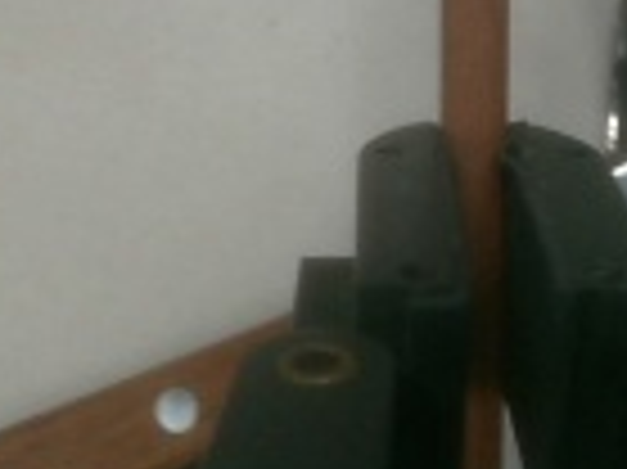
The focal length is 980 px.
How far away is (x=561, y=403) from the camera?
0.073 m

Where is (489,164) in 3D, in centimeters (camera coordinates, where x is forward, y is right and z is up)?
(9.1, 1.7, 0.7)

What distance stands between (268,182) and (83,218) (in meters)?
0.031

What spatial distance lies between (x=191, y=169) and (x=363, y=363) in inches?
3.42

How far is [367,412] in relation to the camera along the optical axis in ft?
0.210

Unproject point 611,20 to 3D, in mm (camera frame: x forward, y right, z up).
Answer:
(130, 41, 29)

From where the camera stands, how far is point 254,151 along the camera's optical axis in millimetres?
147

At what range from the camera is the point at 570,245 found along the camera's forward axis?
76mm

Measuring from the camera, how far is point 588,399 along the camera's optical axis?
0.236ft

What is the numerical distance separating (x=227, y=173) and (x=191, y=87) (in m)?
0.015

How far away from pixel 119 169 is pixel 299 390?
9.5cm

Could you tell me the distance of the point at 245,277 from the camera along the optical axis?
5.73 inches

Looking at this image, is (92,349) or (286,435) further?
(92,349)

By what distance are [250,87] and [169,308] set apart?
0.035 metres

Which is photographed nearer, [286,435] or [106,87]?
[286,435]

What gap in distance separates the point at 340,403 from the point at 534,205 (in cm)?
2.7

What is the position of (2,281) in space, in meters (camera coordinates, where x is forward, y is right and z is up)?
(0.160, -0.049, -0.007)

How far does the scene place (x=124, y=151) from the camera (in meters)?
0.155

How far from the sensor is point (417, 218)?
3.22 inches

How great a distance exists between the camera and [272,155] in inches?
5.75
